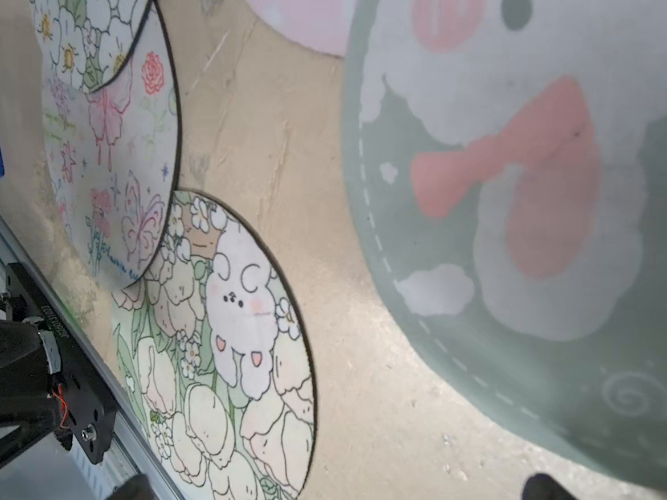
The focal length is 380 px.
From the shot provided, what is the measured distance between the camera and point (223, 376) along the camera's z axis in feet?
0.672

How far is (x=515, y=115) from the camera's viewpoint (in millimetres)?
111

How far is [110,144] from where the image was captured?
0.243 metres

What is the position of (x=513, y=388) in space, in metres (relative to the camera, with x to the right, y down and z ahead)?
(0.056, 0.040, 0.116)

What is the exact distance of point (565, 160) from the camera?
10.4 centimetres

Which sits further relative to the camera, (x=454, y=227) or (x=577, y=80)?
(x=454, y=227)

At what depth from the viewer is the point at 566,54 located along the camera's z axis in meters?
0.103

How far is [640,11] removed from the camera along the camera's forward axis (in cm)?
9.3

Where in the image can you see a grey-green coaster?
[628, 241]

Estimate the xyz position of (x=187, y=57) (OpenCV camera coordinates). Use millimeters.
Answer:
(-70, -86, 194)

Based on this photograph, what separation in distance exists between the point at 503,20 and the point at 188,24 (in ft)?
0.478

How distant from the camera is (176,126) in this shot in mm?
203

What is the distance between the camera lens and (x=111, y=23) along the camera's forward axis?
223 millimetres

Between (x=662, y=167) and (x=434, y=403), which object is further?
(x=434, y=403)

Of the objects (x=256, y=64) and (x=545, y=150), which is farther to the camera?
(x=256, y=64)

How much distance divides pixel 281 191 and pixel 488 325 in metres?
0.096

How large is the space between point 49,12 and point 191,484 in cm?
30.2

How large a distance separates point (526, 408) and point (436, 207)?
0.213 ft
